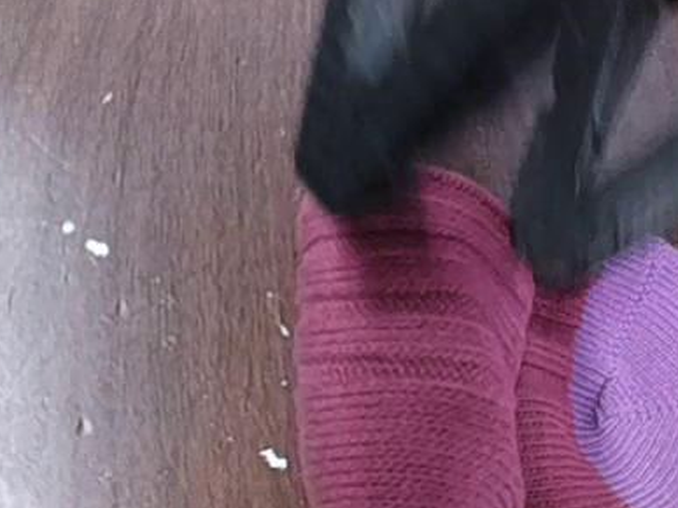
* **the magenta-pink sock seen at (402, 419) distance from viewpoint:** 0.076 m
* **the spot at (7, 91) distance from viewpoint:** 0.110 m
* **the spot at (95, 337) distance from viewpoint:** 0.101 m
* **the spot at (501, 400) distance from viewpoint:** 0.082 m
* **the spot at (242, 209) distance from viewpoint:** 0.115 m
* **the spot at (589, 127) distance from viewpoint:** 0.090 m
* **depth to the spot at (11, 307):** 0.098 m
